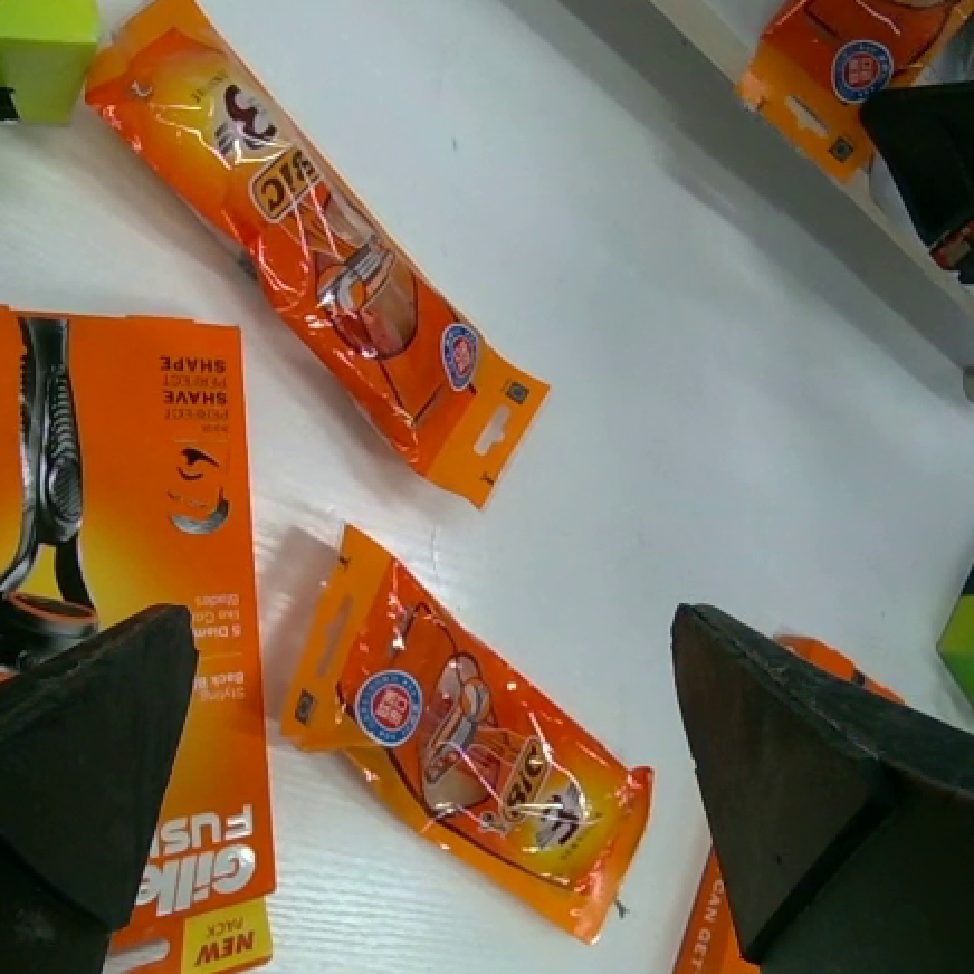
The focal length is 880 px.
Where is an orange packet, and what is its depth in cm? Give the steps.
Pixel: (463, 749)
Opposite edges: (405, 824), (515, 672)
Size in pixels = sqrt((515 - 405)**2 + (824 - 672)**2) = 188 px
Physical size ~ 6.8 cm
Depth = focal length * physical size / size in pixels = 880 * 6.8 / 188 = 31.8 cm
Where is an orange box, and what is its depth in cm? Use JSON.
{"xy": [30, 438], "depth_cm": 23.5}
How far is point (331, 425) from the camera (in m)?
0.31
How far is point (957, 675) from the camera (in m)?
0.53
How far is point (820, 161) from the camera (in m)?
0.37
